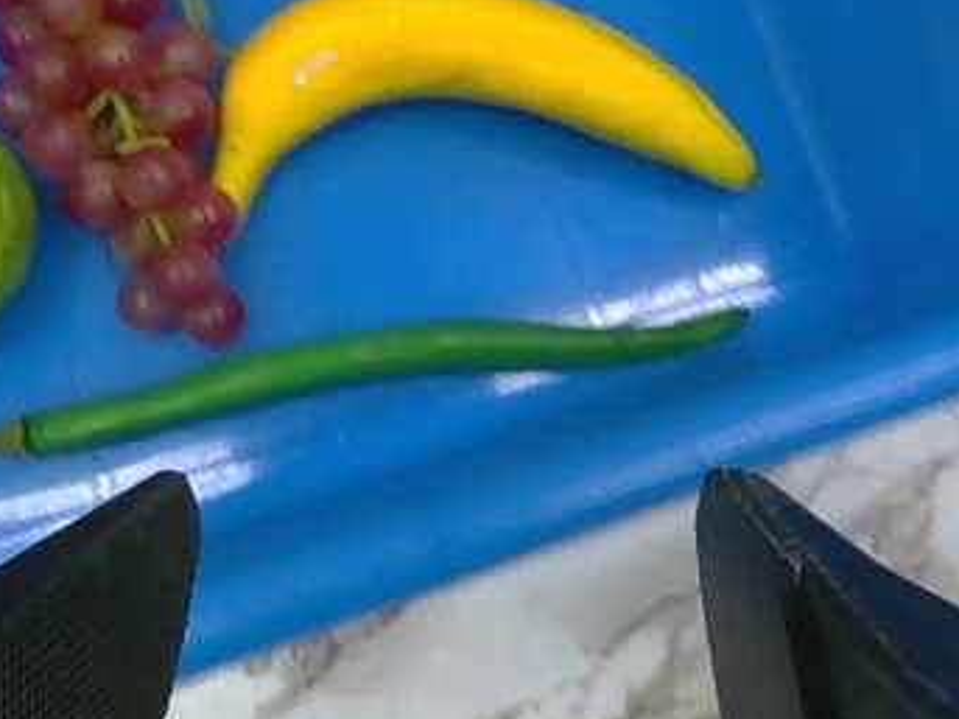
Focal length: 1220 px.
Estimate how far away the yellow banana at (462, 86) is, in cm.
34.5
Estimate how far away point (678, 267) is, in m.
0.371
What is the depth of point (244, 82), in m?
0.336
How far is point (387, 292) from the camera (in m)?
0.360
